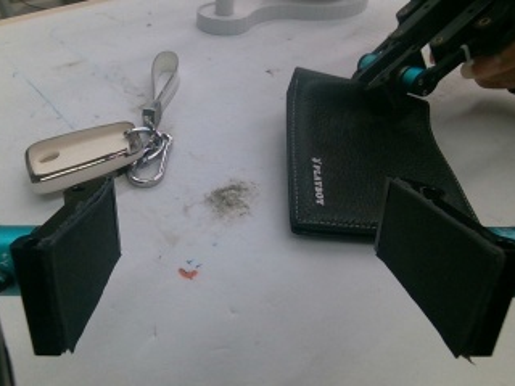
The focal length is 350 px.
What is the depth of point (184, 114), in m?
0.260
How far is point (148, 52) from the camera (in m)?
0.330
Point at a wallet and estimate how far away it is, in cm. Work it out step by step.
Position in the image: (361, 140)
Endpoints: (287, 151), (440, 151)
Apparent size = 440 - 287 = 153 px
Real size ≈ 9.6 cm
Depth = focal length * real size / apparent size = 350 * 9.6 / 153 = 22.0 cm
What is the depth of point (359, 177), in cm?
19.7
